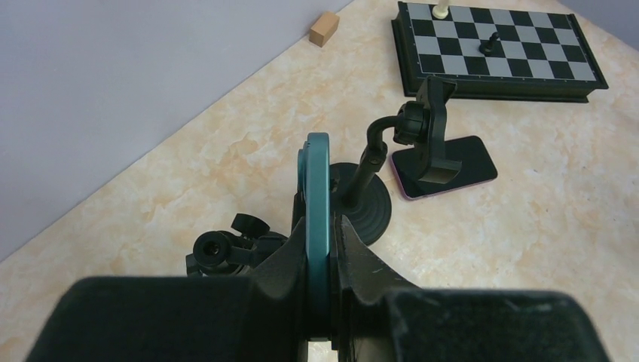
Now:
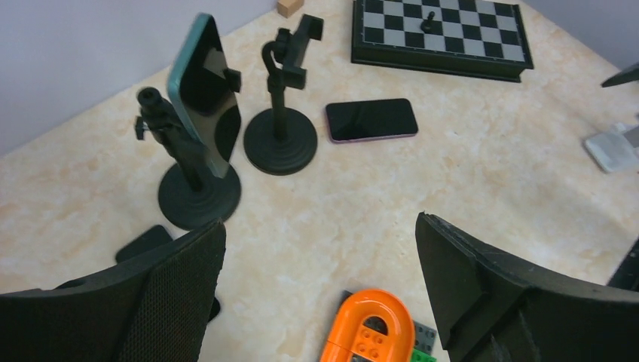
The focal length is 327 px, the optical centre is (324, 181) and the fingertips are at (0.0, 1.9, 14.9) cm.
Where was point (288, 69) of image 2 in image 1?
[438, 165]
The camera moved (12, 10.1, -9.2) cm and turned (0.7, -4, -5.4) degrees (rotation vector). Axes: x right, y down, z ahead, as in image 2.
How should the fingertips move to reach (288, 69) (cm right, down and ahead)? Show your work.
Same point in image 1: (438, 165)
Lens distortion: small
Corrected for the turn = (438, 165) rotated by (-0.7, 4, 5.4) degrees = (465, 181)
Shift in x = 465 - 288 = 177 px
Pixels from centre = 465 - 324 = 141 px
Depth = (focal length × move right - pixels from centre × move ahead) / shift = (327 × 12 - 141 × (-9.2)) / 177 = (3924 - (-1297.2)) / 177 = 5221.2 / 177 = 29.5 cm
Right of the camera = (x - centre x) × depth / focal length = (288 - 324) × 29.5 / 327 = -3.2 cm
Down from the camera = (y - centre y) × depth / focal length = (69 - 181) × 29.5 / 327 = -10.1 cm
From the fingertips = (right, down, depth) - fingertips = (-3.2, -10.1, 29.5) - (0.0, 1.9, 14.9) = (-3.2, -12.0, 14.6) cm
Between the fingers? no
